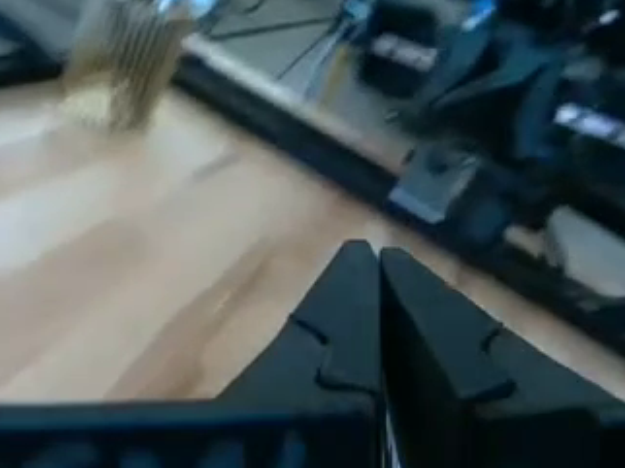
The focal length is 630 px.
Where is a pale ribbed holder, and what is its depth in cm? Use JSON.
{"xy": [132, 32], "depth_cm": 45.9}
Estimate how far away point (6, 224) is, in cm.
33.2
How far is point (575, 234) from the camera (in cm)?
77.6
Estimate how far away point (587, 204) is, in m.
0.842
